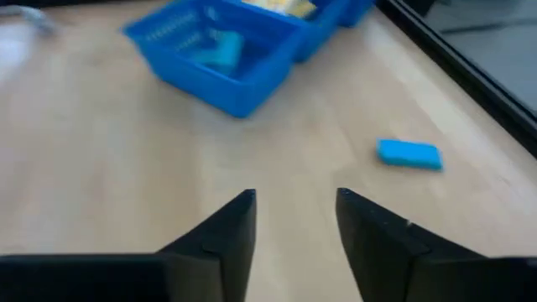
> What depth does the camera see the blue eraser seen at [399, 153] at?
A. 63 mm B. 121 mm C. 233 mm D. 33 mm
C
> Tell me the actual length of the blue eraser seen at [399, 153].
A. 15 mm B. 55 mm C. 36 mm D. 23 mm
B
